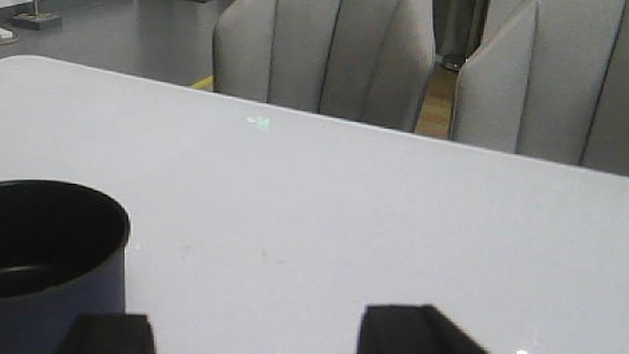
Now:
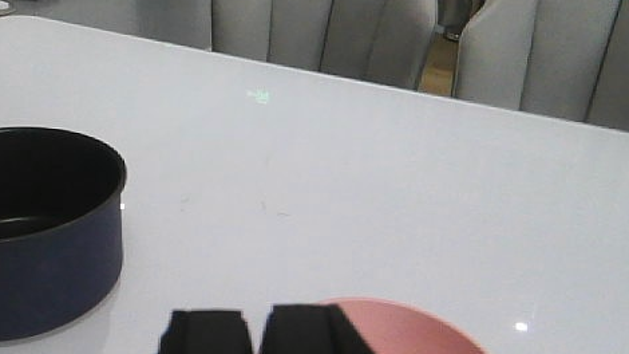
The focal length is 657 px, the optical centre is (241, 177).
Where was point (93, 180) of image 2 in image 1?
[96, 230]
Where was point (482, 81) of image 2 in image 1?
[480, 119]
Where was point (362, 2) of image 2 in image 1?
[360, 40]
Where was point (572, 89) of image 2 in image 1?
[568, 126]
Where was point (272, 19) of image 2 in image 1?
[272, 56]
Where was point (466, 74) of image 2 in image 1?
[464, 113]
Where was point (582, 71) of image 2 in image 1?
[578, 110]
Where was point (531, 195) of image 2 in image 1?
[527, 242]
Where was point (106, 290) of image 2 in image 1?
hidden
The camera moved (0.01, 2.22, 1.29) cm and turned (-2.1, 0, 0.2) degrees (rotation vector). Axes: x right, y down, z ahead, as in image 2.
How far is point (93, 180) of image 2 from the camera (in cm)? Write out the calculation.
Match in image 1: (96, 230)
Lens distortion: small
Without the rotation = (96, 230) rotated by (2.1, 0, -0.2) degrees = (96, 206)
Parallax in y = 206 - 180 = 26 px
Pixels from centre = 206 - 177 = 29 px
Depth = (focal length * move down - pixels from centre * move ahead) / parallax = (657 * 2.22 - 29 * 1.29) / 26 = (1458.54 - 37.41) / 26 = 1421.13 / 26 = 54.7 cm
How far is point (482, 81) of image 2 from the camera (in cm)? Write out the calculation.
Match in image 1: (480, 119)
Lens distortion: small
Without the rotation = (480, 119) rotated by (2.1, 0, -0.2) degrees = (481, 94)
Parallax in y = 94 - 81 = 13 px
Pixels from centre = 94 - 177 = -83 px
Depth = (focal length * move down - pixels from centre * move ahead) / parallax = (657 * 2.22 - (-83) * 1.29) / 13 = (1458.54 - (-107.07)) / 13 = 1565.61 / 13 = 120.4 cm
